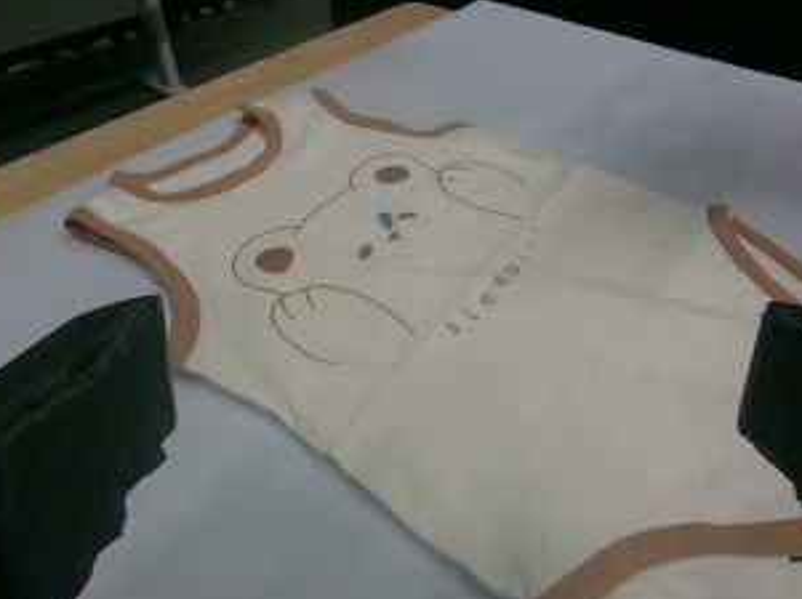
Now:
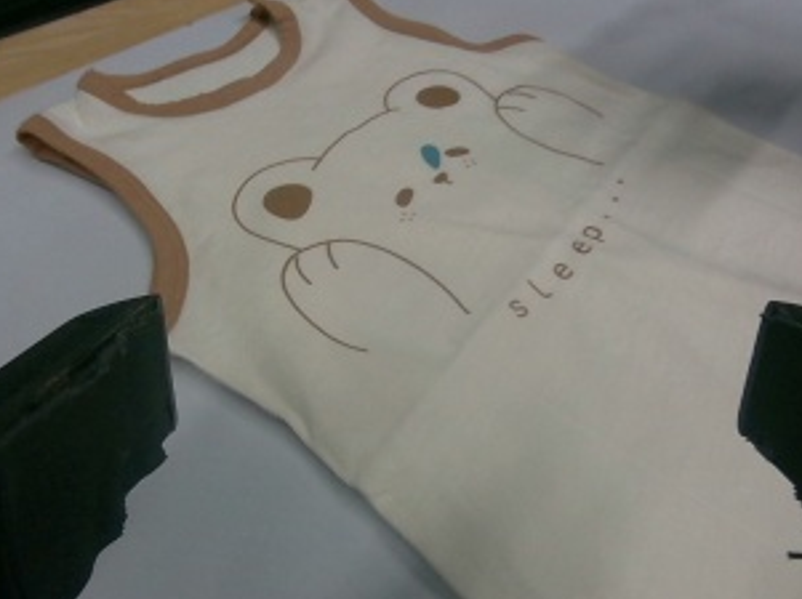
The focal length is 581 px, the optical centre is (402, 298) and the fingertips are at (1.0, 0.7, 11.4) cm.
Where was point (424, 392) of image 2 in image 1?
[380, 389]
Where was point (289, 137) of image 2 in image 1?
[274, 212]
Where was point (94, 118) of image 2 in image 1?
[122, 206]
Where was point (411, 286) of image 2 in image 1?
[370, 316]
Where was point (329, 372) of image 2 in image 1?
[309, 380]
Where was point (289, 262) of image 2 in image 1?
[276, 304]
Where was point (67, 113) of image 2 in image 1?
[102, 203]
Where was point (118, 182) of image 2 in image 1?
[143, 253]
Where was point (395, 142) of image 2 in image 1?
[358, 211]
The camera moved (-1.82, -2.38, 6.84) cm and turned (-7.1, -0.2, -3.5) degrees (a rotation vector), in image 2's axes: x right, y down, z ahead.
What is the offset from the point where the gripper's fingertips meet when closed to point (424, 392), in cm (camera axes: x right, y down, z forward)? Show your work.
Match in image 1: (380, 389)
Lens distortion: small
Without the rotation = (380, 389) rotated by (7.1, 0.2, 3.5) degrees = (379, 315)
Disparity in y = 315 - 392 = -77 px
Pixels from centre = 315 - 298 = 17 px
Depth = (focal length × move down - pixels from centre × move ahead) / disparity = (581 × (-2.38) - 17 × 6.84) / (-77) = (-1382.78 - 116.28) / (-77) = -1499.06 / (-77) = 19.5 cm
Right of the camera = (x - centre x) × depth / focal length = (424 - 402) × 19.5 / 581 = 0.7 cm
Down from the camera = (y - centre y) × depth / focal length = (392 - 298) × 19.5 / 581 = 3.2 cm
Offset = (right, down, depth) - fingertips = (0.7, 3.2, 19.5) - (1.0, 0.7, 11.4) = (-0.3, 2.5, 8.1) cm
Is that point where the fingertips would close? no
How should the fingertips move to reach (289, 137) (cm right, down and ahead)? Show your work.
Match in image 1: (274, 212)
Lens distortion: small
Without the rotation = (274, 212) rotated by (7.1, 0.2, 3.5) degrees = (281, 129)
Disparity in x = 281 - 289 = -8 px, too small to triangulate
Depth ≈ 27.8 cm
Right of the camera = (x - centre x) × depth / focal length = (289 - 402) × 27.8 / 581 = -5.4 cm
Down from the camera = (y - centre y) × depth / focal length = (137 - 298) × 27.8 / 581 = -7.7 cm
Offset = (right, down, depth) - fingertips = (-5.4, -7.7, 27.8) - (1.0, 0.7, 11.4) = (-6.4, -8.4, 16.4) cm
Is that point where the fingertips would close? no
